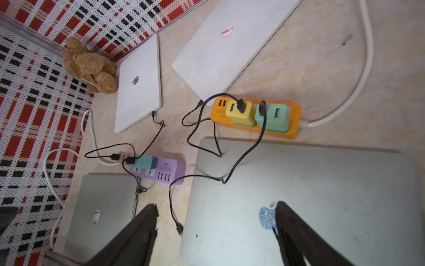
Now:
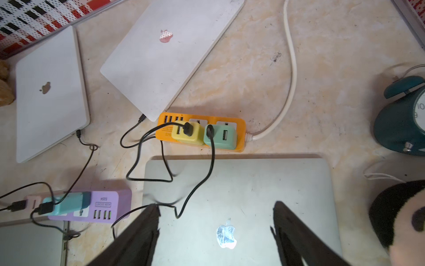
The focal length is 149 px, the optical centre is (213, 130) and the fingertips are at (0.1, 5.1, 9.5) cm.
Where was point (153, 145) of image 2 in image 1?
[207, 127]
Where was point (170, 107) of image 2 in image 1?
[225, 94]
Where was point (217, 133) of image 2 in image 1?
[270, 111]
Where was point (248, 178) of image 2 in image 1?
[299, 165]
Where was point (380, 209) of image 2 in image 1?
out of view
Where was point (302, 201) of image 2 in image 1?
[368, 200]
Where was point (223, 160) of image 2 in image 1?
[272, 145]
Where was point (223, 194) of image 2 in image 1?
[269, 178]
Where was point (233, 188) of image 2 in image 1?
[281, 173]
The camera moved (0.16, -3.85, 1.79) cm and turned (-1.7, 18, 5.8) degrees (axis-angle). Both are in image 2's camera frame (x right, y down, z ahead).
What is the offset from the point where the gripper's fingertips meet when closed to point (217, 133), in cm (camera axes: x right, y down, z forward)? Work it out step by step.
In image 1: (270, 111)
Lens distortion: small
With the camera's turn undone = (270, 111) rotated by (1.7, -18, -5.8) degrees = (219, 105)
Parallax in y = 105 - 133 = -28 px
Pixels from centre = 105 - 130 = -25 px
Depth = (focal length * move down - pixels from centre * move ahead) / parallax = (149 * (-3.85) - (-25) * 1.79) / (-28) = (-573.65 - (-44.75)) / (-28) = -528.9 / (-28) = 18.9 cm
Right of the camera = (x - centre x) * depth / focal length = (217 - 213) * 18.9 / 149 = 0.5 cm
Down from the camera = (y - centre y) * depth / focal length = (133 - 130) * 18.9 / 149 = 0.4 cm
From the fingertips = (right, down, depth) - fingertips = (0.5, 0.4, 18.9) - (0.1, 5.1, 9.5) = (0.4, -4.7, 9.4) cm
Between the fingers? no
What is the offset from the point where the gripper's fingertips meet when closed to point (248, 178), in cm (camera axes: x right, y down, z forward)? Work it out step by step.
In image 1: (299, 165)
Lens distortion: small
With the camera's turn undone = (299, 165) rotated by (1.7, -18, -5.8) degrees = (247, 151)
Parallax in y = 151 - 178 = -27 px
Pixels from centre = 151 - 130 = 21 px
Depth = (focal length * move down - pixels from centre * move ahead) / parallax = (149 * (-3.85) - 21 * 1.79) / (-27) = (-573.65 - 37.59) / (-27) = -611.24 / (-27) = 22.6 cm
Right of the camera ~ 5.3 cm
Down from the camera ~ 6.8 cm
From the fingertips = (right, down, depth) - fingertips = (5.3, 6.8, 22.6) - (0.1, 5.1, 9.5) = (5.2, 1.7, 13.1) cm
Between the fingers? no
